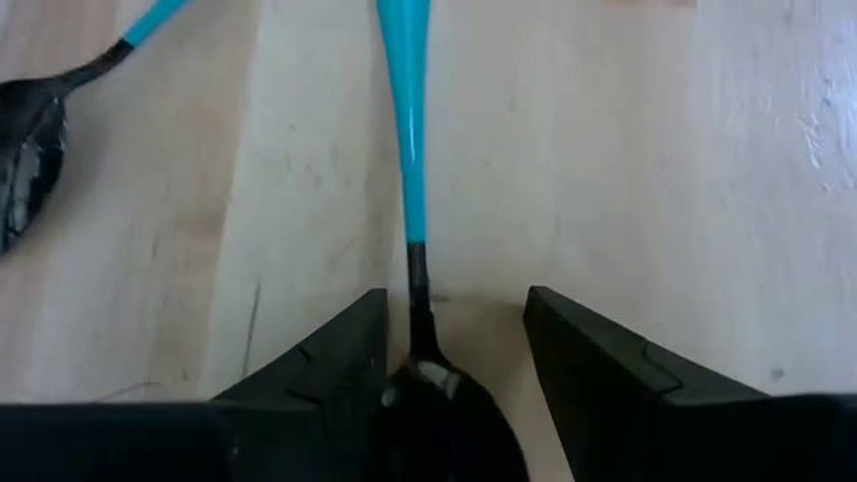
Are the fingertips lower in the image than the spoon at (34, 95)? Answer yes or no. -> Yes.
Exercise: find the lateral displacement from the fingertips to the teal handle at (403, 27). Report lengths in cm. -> The left-right offset of the teal handle at (403, 27) with respect to the end effector is 1.7 centimeters left.
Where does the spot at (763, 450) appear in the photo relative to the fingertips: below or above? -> In the photo, the spot at (763, 450) is below the fingertips.
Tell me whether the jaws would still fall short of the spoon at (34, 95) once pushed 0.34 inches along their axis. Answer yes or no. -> yes
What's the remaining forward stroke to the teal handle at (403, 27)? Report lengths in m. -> Projected onto the approach axis, the distance from the fingertips to the teal handle at (403, 27) comes to 0.037 meters.
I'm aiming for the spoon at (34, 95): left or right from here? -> The side of the gripper that the spoon at (34, 95) is on is the left.
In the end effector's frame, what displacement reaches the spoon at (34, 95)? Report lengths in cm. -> Using the gripper's own axes, the move from the fingertips to the spoon at (34, 95) is 11.0 centimeters left, 5.2 centimeters up and 2.0 centimeters forward.
